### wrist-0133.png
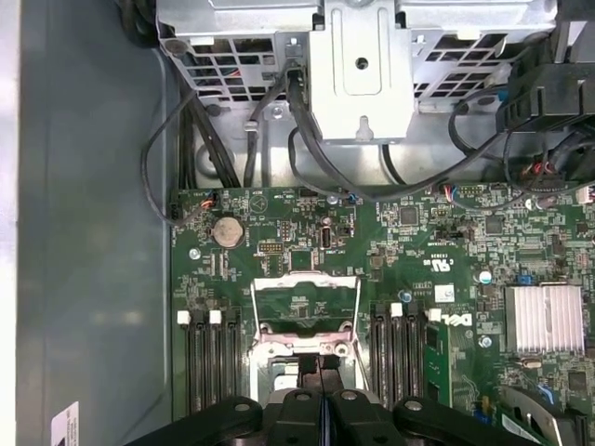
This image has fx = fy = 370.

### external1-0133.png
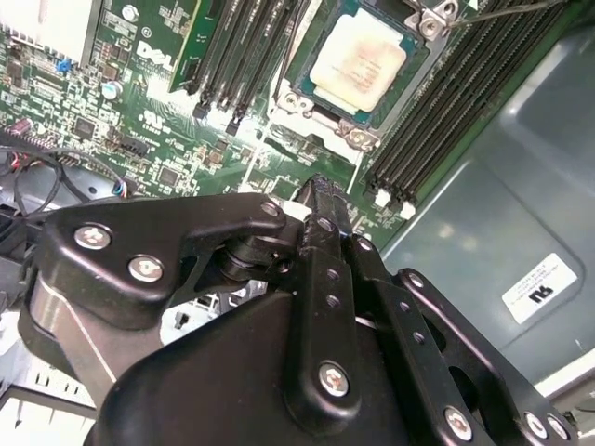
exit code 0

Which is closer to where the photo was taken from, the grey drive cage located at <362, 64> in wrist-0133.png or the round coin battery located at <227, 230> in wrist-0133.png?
the grey drive cage

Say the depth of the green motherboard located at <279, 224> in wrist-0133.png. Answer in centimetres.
25.1 cm

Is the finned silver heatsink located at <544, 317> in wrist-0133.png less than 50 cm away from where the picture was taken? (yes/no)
yes

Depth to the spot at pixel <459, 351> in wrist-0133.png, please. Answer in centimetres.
24.6 cm

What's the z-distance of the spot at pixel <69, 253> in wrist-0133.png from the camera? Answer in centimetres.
13.8 cm

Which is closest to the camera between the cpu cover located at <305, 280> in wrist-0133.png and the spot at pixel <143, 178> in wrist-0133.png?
the spot at pixel <143, 178> in wrist-0133.png

